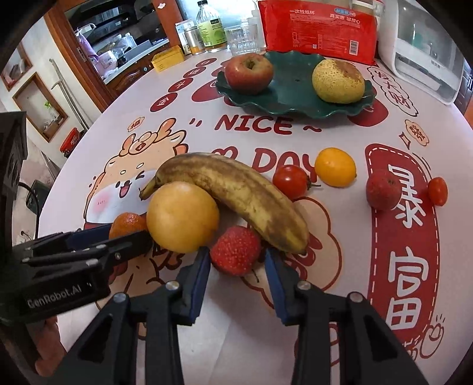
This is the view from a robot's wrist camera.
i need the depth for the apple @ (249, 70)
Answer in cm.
Approx. 18.2 cm
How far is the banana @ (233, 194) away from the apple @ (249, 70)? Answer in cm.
Approx. 17.1 cm
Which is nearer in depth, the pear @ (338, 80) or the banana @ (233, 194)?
The banana
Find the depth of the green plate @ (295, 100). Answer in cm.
Approx. 19.8 cm
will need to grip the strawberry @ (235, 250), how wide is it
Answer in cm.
Approx. 2.8 cm
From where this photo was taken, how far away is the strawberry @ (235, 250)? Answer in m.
Approx. 0.107 m
